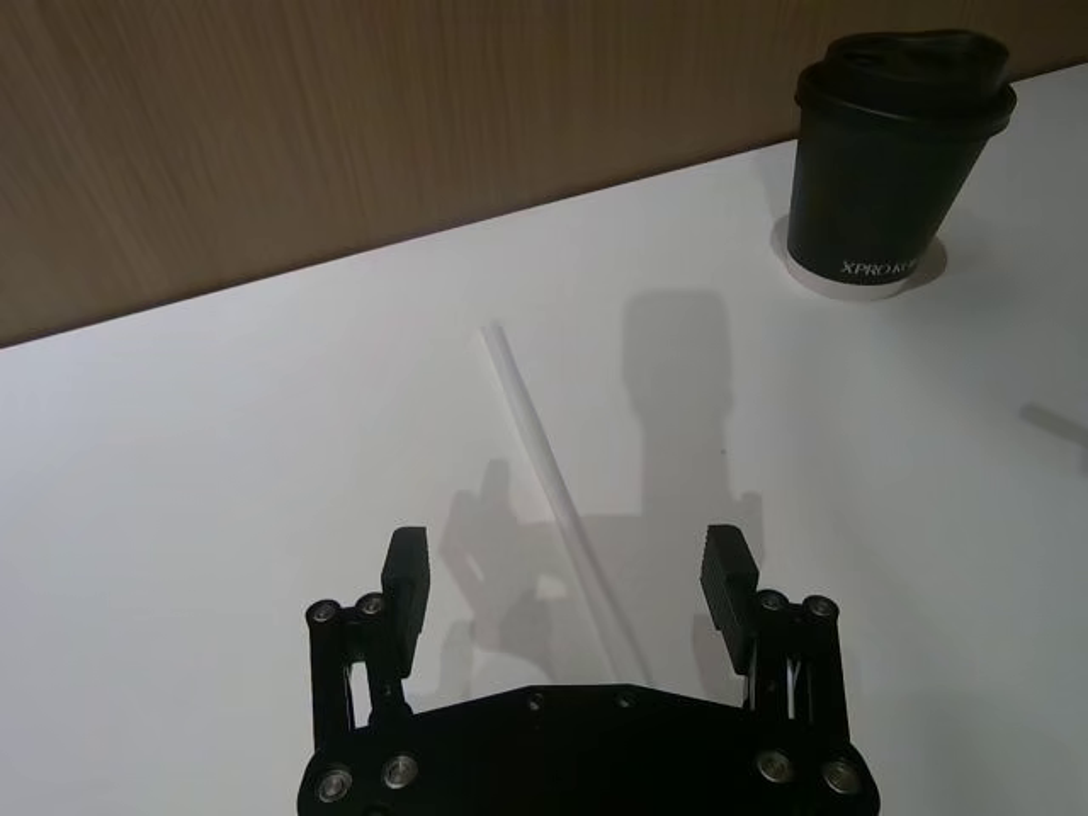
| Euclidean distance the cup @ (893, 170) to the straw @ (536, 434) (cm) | 18.7 |
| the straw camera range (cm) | 28.4 |
